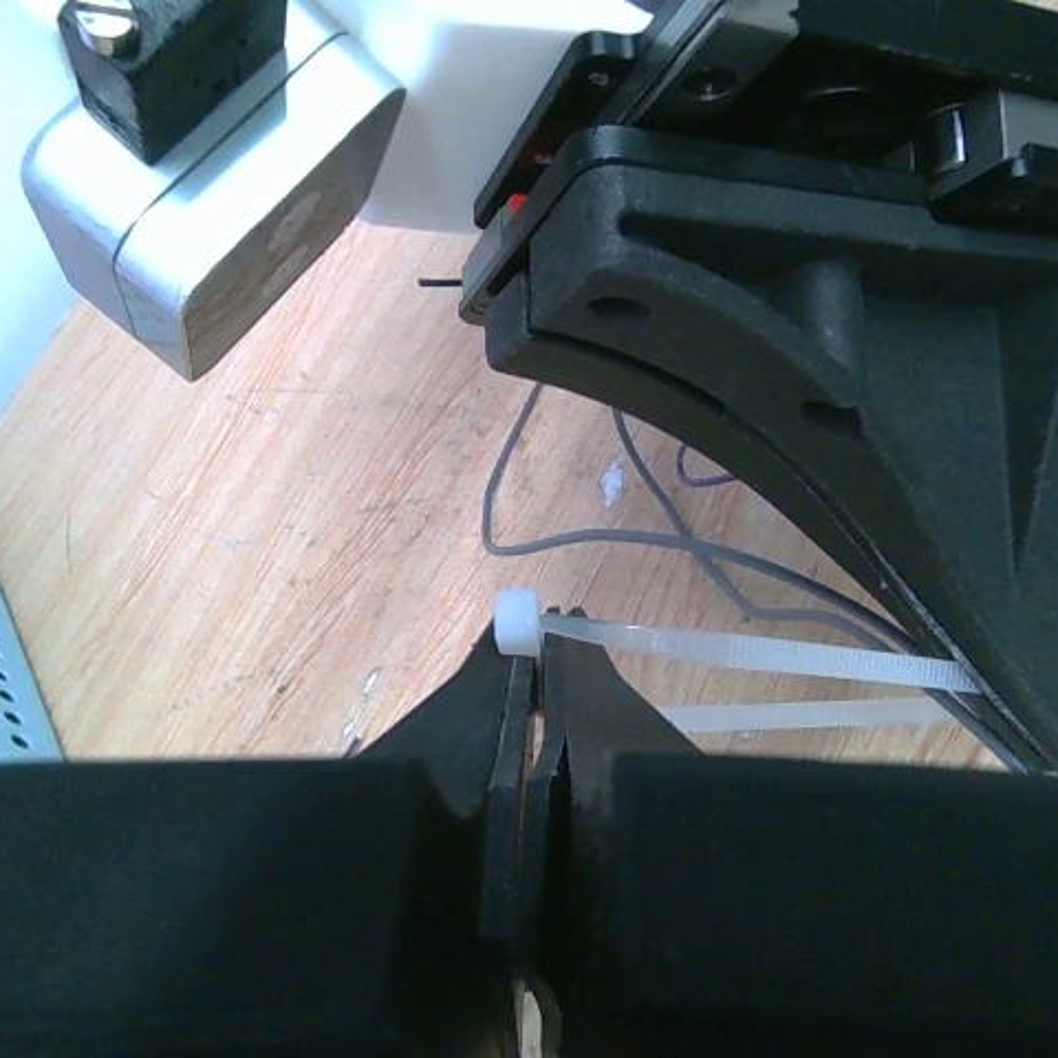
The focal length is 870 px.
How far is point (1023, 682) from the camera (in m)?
0.12
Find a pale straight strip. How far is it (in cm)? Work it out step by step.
Pixel: (948, 677)
Opposite edges: (544, 630), (971, 677)
Span in the image = sqrt((971 - 544)^2 + (677 - 630)^2) = 430 px
True span: about 6.2 cm
Distance from the camera = focal length * true span / span in the image = 870 * 6.2 / 430 = 12.5 cm
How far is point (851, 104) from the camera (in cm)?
9.2
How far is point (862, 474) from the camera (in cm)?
10.8
